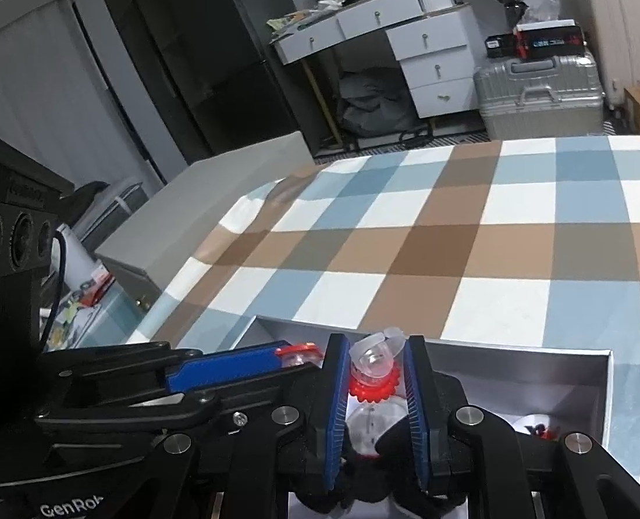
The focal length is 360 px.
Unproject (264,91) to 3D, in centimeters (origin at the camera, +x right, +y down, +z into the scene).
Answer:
(-34.0, -93.5, 185.1)

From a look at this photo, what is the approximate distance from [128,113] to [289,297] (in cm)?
321.3

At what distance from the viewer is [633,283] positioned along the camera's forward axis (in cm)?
16.0

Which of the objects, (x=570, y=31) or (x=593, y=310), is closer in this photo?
(x=593, y=310)

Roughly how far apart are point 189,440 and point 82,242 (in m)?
1.724

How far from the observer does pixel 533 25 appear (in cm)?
84.5

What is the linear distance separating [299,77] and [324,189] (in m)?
1.694

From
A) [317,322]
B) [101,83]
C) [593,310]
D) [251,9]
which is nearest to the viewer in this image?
[593,310]

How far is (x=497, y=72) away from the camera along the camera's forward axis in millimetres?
1021

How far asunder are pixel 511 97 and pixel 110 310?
141.7 cm

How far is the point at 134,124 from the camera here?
9.030 ft

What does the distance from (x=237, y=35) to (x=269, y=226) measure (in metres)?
1.727

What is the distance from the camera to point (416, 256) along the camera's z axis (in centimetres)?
28.3

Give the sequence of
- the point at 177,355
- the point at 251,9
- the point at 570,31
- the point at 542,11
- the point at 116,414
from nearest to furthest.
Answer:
the point at 116,414
the point at 177,355
the point at 570,31
the point at 542,11
the point at 251,9

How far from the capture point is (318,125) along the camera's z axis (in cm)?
201.9

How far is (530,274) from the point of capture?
0.693 ft

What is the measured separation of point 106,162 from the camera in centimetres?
275.7

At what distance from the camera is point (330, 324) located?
0.269 m

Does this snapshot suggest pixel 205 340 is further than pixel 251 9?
No

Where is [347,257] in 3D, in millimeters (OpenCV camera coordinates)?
(25, -2, 326)

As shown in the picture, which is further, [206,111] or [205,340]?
[206,111]

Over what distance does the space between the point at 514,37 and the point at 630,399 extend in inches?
51.56

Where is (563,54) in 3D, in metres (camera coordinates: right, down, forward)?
(0.786, -0.701, 0.849)
